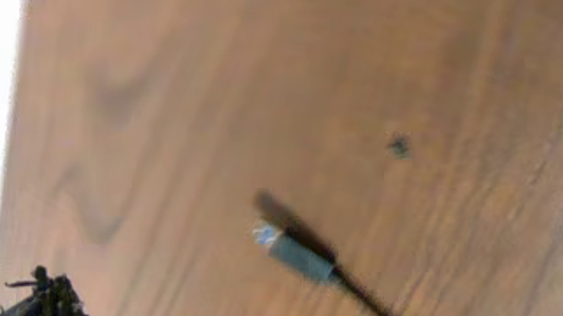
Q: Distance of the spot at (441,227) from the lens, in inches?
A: 8.8 in
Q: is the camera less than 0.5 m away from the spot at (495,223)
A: yes
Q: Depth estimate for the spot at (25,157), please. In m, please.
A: 0.389 m
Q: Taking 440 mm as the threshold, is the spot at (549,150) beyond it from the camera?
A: no
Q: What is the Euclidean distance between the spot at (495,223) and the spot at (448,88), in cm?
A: 5.4 cm
